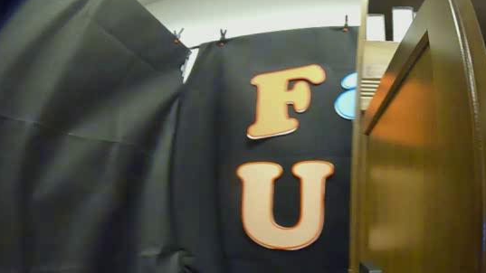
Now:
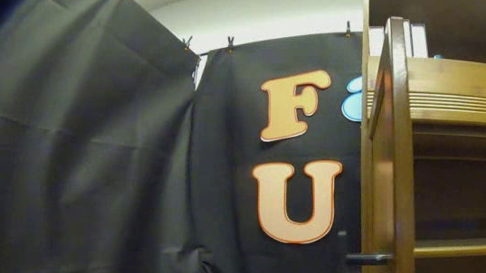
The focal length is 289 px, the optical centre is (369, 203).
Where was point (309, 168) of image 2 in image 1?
[298, 168]
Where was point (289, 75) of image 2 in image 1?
[281, 69]
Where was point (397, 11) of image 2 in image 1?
[403, 2]
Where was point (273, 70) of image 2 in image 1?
[265, 64]
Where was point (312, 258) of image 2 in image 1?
[298, 266]
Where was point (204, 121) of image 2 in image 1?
[191, 116]
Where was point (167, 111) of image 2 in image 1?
[152, 105]
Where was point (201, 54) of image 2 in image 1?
[192, 47]
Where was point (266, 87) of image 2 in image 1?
[256, 81]
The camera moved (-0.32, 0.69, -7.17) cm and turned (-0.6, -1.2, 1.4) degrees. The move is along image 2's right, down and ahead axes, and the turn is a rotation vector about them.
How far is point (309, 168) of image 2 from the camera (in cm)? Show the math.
In image 1: (298, 168)
Lens distortion: too large to triangulate
Depth by eye ≈ 95.6 cm
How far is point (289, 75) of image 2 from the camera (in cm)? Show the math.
In image 1: (281, 69)
Lens distortion: too large to triangulate
Depth by eye ≈ 96.3 cm
